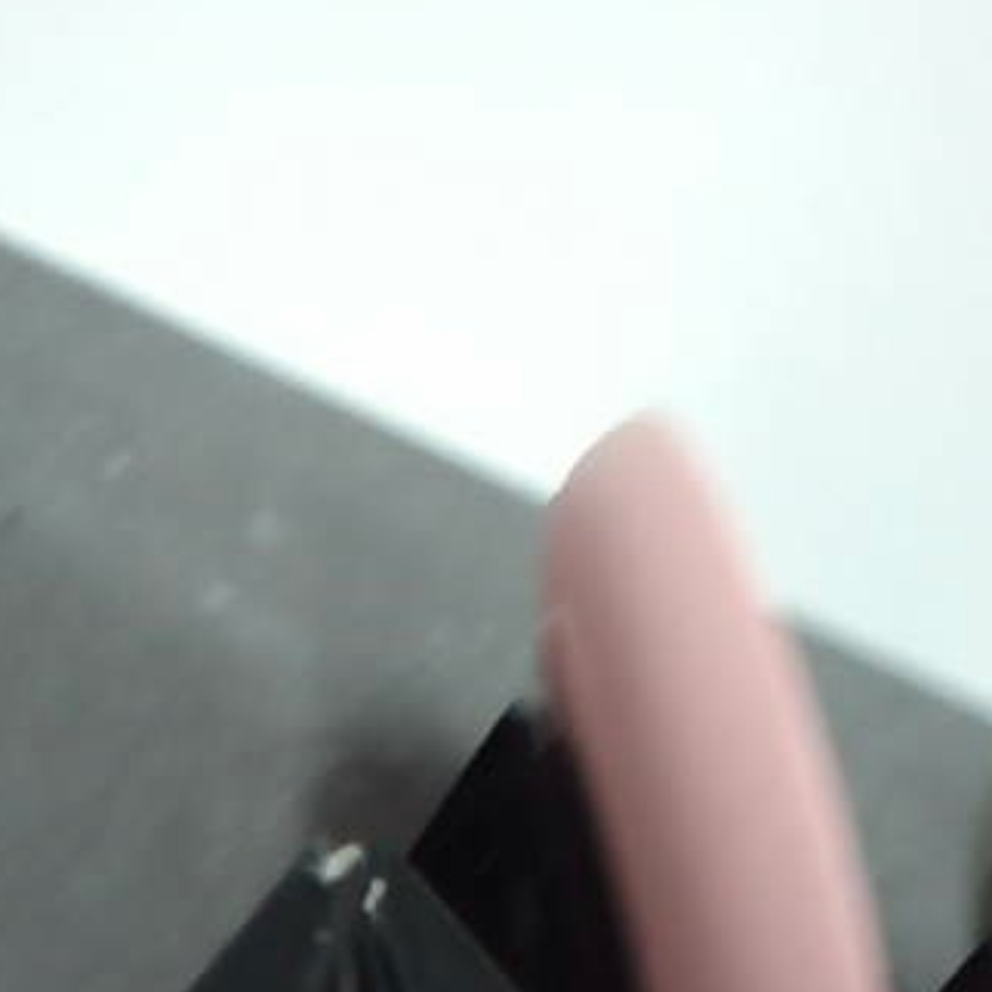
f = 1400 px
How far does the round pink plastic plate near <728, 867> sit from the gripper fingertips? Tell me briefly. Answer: The separation between the fingertips and the round pink plastic plate near <728, 867> measures 12.1cm.
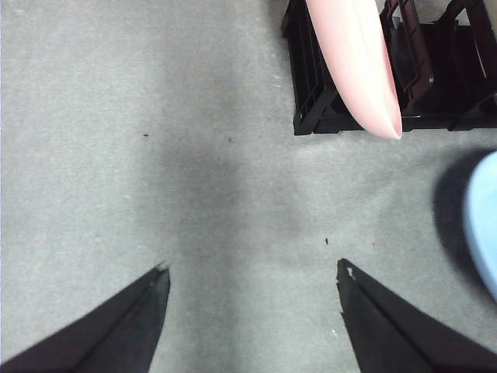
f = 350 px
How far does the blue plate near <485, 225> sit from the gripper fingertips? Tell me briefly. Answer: The separation between the fingertips and the blue plate near <485, 225> measures 29.7cm.
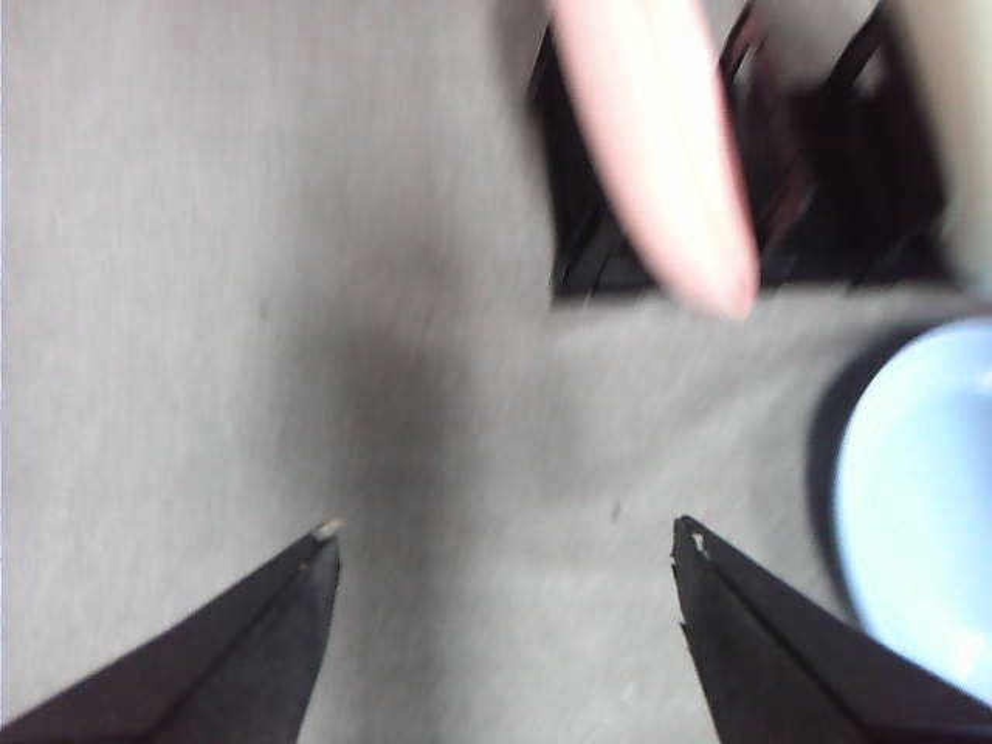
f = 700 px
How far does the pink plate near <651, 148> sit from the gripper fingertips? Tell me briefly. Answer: The separation between the fingertips and the pink plate near <651, 148> measures 14.7cm.
